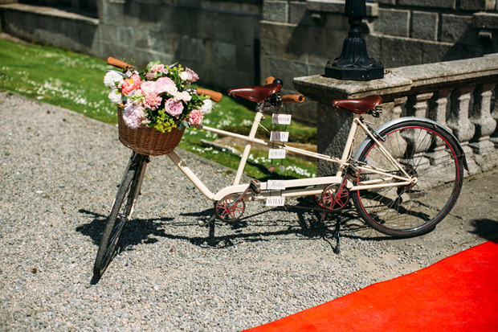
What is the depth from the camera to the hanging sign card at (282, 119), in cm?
447.3
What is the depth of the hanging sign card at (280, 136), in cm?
444.5
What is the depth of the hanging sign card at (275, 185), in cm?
447.3
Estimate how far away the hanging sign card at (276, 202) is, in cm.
451.2
